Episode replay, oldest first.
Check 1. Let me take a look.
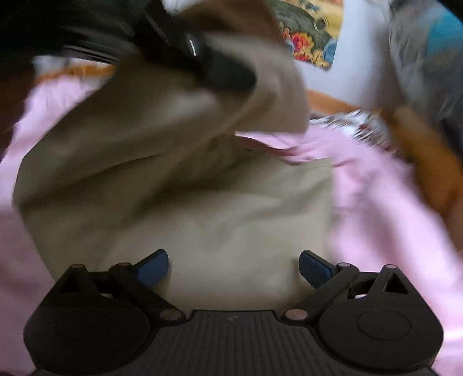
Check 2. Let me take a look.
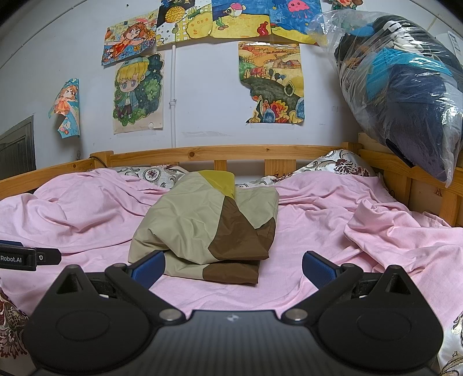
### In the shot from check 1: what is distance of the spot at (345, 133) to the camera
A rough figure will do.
352 mm.

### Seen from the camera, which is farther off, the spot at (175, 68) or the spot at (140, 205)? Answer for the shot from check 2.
The spot at (175, 68).

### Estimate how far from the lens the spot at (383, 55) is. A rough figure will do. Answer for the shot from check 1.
419 mm.

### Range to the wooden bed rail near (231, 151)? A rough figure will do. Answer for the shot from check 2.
744 mm.

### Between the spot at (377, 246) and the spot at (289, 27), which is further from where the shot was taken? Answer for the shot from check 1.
The spot at (289, 27).

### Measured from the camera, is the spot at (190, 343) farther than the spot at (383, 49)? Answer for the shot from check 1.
No.

